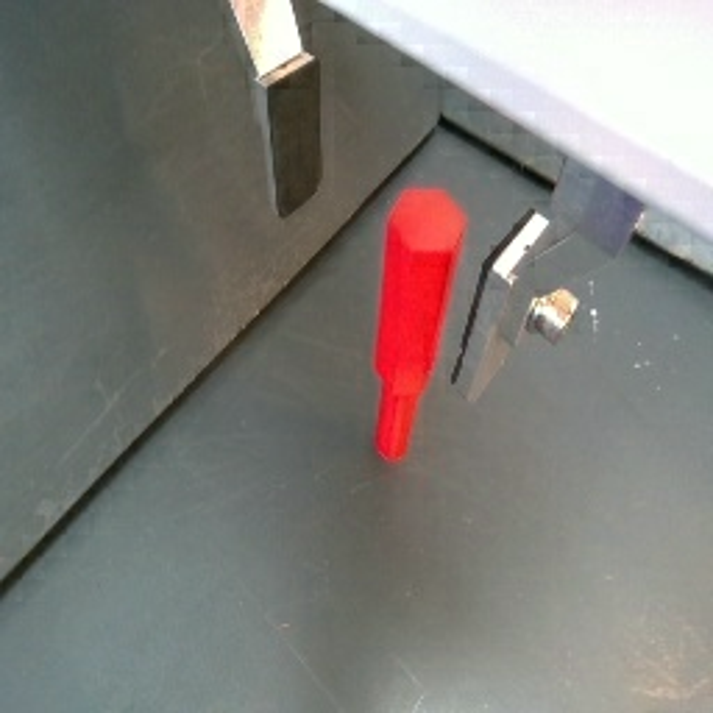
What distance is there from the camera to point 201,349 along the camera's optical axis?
20.9cm

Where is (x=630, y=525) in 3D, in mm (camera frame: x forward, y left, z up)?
(188, -123, -54)

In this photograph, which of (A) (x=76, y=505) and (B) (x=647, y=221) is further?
(B) (x=647, y=221)

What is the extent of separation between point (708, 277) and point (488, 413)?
157 mm

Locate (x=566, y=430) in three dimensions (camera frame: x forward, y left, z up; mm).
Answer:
(209, -105, -26)

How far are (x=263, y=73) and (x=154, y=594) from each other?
14.9 centimetres

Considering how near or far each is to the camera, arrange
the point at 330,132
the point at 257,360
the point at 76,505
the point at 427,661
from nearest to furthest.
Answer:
the point at 427,661 < the point at 76,505 < the point at 257,360 < the point at 330,132

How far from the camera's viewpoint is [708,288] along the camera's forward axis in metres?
0.25

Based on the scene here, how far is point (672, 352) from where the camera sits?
23.1 cm

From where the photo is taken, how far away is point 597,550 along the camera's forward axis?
0.18 meters

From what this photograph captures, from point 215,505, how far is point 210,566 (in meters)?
0.02

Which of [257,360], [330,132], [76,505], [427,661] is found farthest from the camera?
[330,132]

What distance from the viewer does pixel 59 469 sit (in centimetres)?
17.5

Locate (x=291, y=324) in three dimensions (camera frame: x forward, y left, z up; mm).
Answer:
(234, 31, 14)

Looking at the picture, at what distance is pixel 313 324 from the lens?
0.769 ft

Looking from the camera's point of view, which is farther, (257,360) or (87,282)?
(257,360)

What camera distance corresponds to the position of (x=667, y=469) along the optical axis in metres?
0.20

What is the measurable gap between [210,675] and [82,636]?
0.05 meters

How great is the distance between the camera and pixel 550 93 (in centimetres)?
6.6

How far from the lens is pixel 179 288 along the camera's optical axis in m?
0.20

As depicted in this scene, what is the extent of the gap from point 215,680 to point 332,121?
0.22m

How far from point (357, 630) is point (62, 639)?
11.2cm
